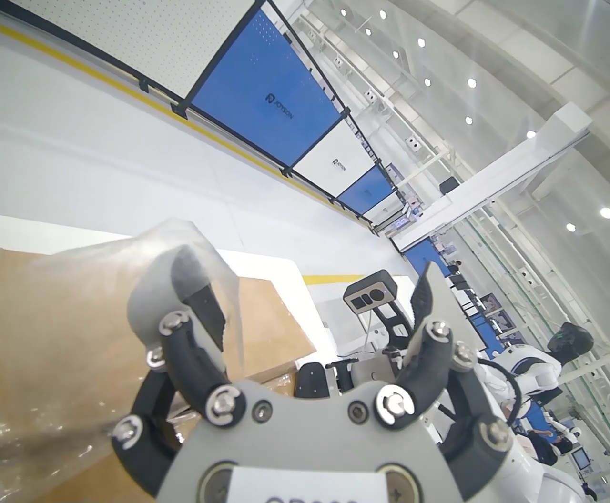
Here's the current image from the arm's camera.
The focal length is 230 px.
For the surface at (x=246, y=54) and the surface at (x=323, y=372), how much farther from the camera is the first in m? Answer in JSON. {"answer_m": 1.51}
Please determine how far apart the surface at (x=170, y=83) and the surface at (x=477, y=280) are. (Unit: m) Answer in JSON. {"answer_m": 7.31}
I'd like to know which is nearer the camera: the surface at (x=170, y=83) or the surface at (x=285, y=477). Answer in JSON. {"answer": "surface at (x=285, y=477)"}
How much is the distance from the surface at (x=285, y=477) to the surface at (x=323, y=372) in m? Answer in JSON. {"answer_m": 0.24}
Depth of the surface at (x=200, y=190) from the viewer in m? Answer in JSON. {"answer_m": 1.61}
